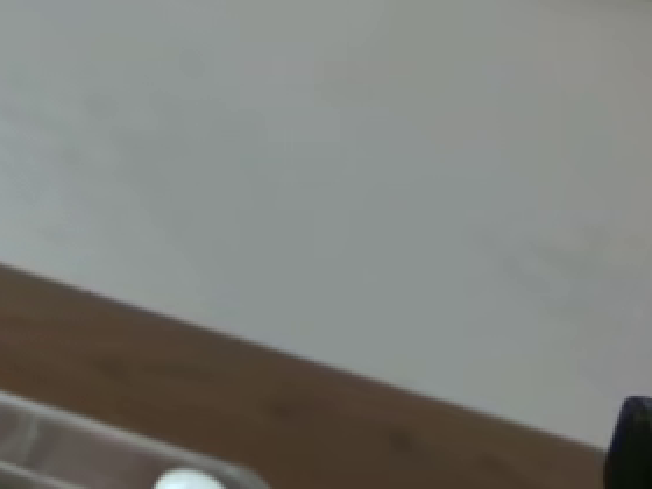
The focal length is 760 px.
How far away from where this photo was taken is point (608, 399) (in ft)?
2.223

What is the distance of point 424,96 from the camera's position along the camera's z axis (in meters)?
0.601

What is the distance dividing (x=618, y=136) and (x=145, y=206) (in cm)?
38.3

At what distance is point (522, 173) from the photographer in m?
0.619

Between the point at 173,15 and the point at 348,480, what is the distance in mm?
371

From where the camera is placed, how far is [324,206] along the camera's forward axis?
0.630 m

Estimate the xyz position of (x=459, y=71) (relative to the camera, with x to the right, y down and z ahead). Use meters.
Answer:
(0.102, -0.136, 0.595)

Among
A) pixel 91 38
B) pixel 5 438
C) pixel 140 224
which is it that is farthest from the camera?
pixel 140 224

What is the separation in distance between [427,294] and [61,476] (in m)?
0.379

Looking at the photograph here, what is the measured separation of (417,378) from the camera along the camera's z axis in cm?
67.6

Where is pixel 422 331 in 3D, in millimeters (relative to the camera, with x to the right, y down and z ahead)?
(79, 72, 662)

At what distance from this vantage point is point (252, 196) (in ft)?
2.062

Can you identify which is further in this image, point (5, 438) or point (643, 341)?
point (643, 341)

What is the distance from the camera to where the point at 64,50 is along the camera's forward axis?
1.946 feet

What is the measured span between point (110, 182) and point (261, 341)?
190mm

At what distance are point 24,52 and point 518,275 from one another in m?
0.448

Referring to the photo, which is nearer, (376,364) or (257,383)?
(257,383)

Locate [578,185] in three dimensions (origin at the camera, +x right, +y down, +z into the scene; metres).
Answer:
(0.196, -0.048, 0.621)

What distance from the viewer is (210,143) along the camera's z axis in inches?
24.24

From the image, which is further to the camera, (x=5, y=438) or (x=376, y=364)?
(x=376, y=364)

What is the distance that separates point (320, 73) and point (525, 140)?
0.555 feet

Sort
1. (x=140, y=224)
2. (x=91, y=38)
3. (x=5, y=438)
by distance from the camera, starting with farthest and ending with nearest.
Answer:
(x=140, y=224), (x=91, y=38), (x=5, y=438)

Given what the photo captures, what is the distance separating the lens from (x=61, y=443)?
1.092 ft
